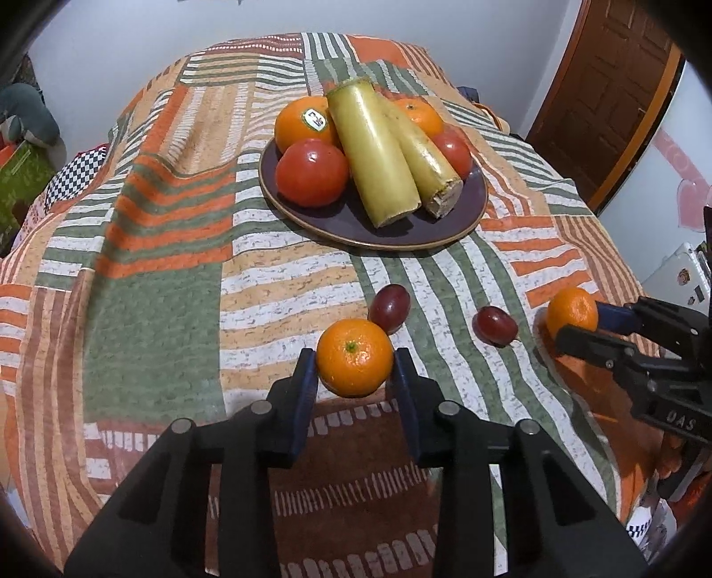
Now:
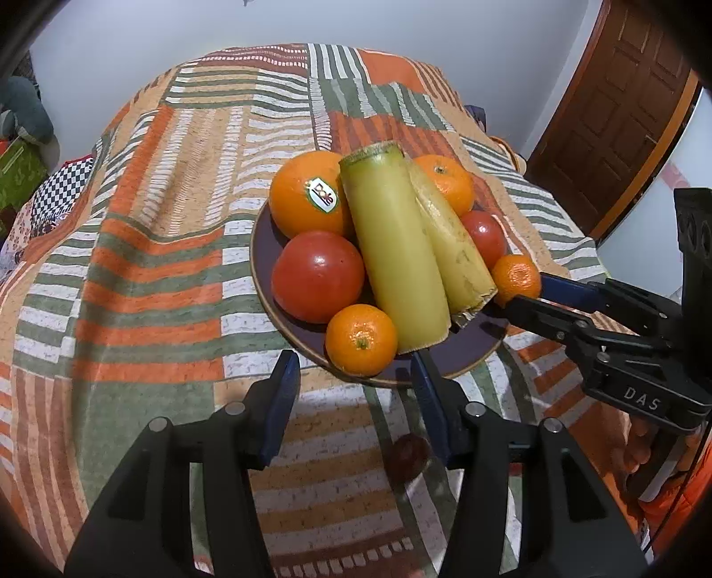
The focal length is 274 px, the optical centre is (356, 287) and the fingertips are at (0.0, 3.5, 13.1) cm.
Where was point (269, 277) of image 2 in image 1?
[274, 179]
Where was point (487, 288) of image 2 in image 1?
[451, 176]
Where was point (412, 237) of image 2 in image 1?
[381, 135]
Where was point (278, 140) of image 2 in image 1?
[280, 104]
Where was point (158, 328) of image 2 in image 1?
[178, 231]
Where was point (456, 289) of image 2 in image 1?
[423, 176]
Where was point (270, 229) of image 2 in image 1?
[274, 153]
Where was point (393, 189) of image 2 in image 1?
[366, 105]
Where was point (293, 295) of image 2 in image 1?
[292, 183]
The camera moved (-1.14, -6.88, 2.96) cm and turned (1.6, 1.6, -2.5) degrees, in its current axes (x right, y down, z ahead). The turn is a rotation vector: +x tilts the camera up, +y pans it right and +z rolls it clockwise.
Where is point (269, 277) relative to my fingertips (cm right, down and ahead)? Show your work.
In image 1: (274, 179)
Lens distortion: too large to triangulate
Depth by eye ≈ 15.5 cm
Right of the camera ≈ -5.1 cm
Down from the camera ≈ -0.6 cm
From the fingertips = (right, down, depth) - fingertips = (-5.1, -0.6, 15.5) - (0.0, 3.5, 13.1) = (-5.1, -4.1, 2.4) cm
If I closed now, would that point be between the fingertips? no
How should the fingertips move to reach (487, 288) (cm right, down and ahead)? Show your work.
In image 1: (451, 176)
Lens distortion: too large to triangulate
Depth by eye ≈ 14.4 cm
Right of the camera ≈ 7.5 cm
Down from the camera ≈ 0.1 cm
From the fingertips = (right, down, depth) - fingertips = (7.5, 0.1, 14.4) - (0.0, 3.5, 13.1) = (7.5, -3.4, 1.3) cm
If I closed now, would that point be between the fingertips? no
